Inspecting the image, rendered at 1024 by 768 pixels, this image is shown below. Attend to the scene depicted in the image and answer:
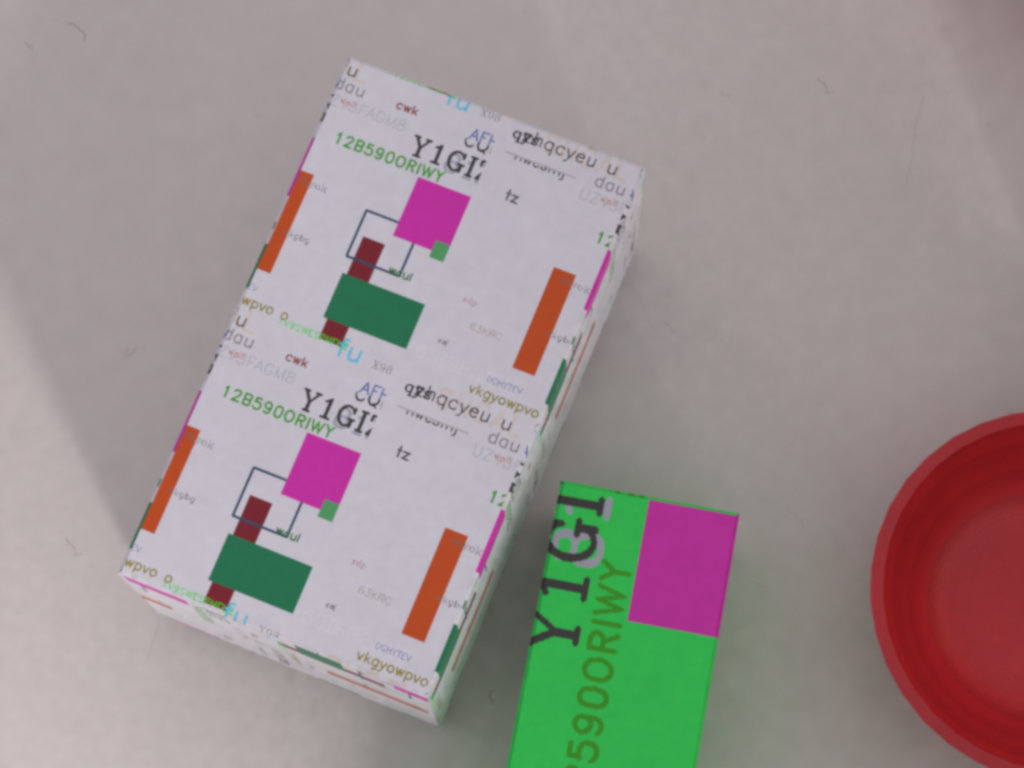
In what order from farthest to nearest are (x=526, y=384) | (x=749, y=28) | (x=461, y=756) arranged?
1. (x=749, y=28)
2. (x=461, y=756)
3. (x=526, y=384)

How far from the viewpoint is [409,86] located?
55.1 centimetres

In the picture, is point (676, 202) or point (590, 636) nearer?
point (590, 636)

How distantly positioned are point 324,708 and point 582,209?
13.6 centimetres

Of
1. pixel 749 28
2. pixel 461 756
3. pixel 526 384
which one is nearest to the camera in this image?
pixel 526 384

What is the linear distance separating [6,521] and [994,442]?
23.9cm

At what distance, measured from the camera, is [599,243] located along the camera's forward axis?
0.54m

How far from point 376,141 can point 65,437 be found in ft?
0.38

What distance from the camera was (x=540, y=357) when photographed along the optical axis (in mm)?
535

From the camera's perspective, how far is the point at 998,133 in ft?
2.01

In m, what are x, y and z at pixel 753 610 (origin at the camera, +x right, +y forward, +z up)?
(0.058, 0.583, -0.055)

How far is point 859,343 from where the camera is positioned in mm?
599

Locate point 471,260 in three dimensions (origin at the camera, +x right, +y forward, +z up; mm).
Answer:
(-9, 541, 28)

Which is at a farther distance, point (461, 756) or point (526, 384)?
point (461, 756)

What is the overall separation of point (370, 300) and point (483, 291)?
2.5cm

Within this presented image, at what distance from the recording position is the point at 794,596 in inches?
22.98

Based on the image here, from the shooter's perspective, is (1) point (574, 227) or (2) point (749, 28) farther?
(2) point (749, 28)

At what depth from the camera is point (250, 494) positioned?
529 mm

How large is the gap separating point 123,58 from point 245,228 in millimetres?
56

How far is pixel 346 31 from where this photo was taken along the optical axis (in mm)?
621

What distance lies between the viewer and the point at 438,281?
54.0 centimetres

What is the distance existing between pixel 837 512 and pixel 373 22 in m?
0.17

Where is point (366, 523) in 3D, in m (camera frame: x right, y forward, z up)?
(-0.032, 0.527, -0.030)
